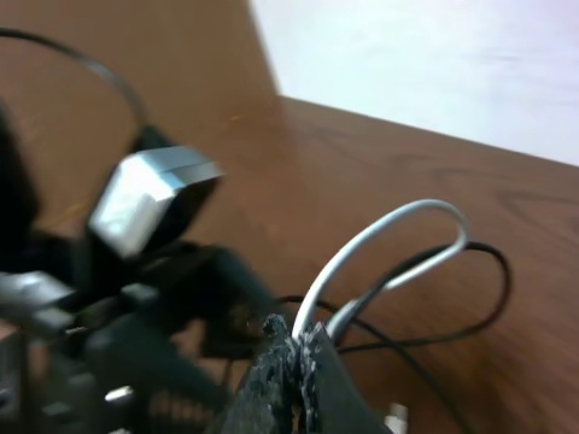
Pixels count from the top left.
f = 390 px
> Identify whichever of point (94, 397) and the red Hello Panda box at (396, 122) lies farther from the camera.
No red Hello Panda box in view, so I can't say.
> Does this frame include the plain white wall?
yes
